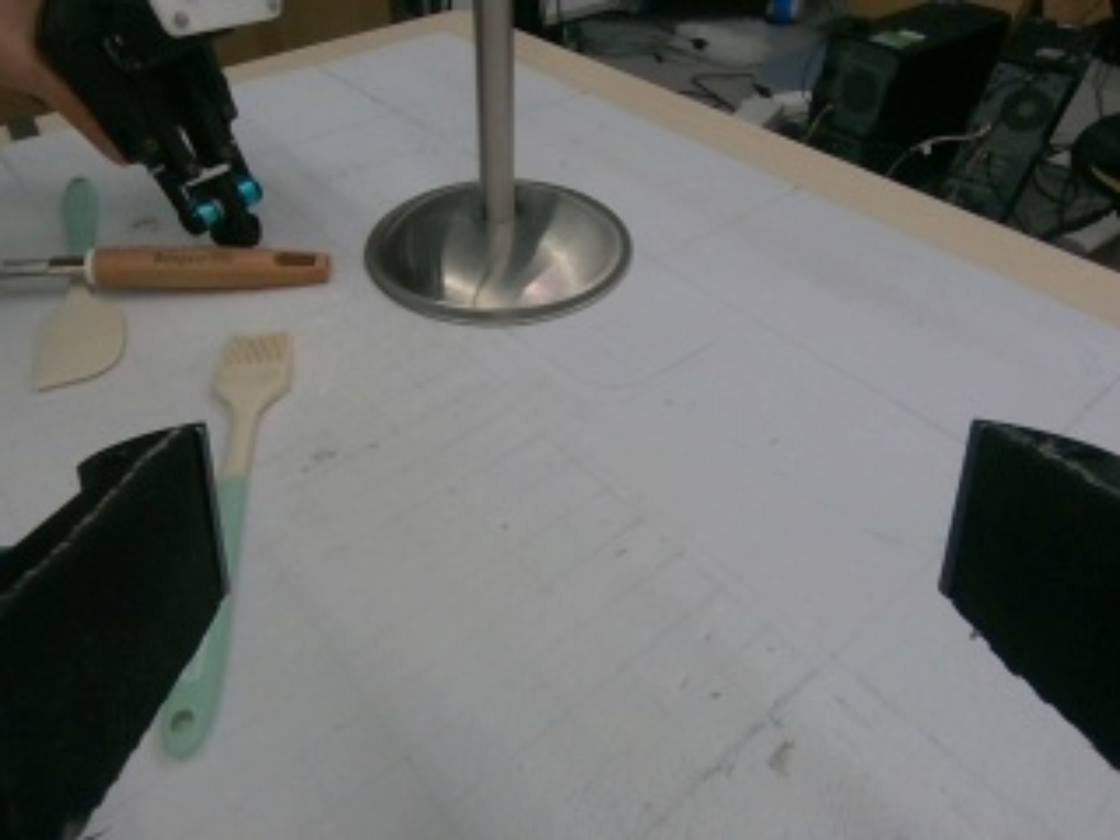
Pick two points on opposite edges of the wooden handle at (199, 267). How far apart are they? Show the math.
True span ≈ 12.3 cm
Opposite edges: (85, 267), (330, 267)
Span in the image = 330 − 85 = 245 px
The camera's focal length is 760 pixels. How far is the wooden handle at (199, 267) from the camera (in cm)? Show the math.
Depth = focal length × true span ÷ span in the image = 760 × 12.3 ÷ 245 = 38.2 cm
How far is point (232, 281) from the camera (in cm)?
39.3
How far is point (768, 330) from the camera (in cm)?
36.7
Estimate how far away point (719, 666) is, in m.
0.24
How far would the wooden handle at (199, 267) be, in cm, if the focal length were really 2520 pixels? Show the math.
Depth = focal length × true span ÷ span in the image = 2520 × 12.3 ÷ 245 = 126.5 cm
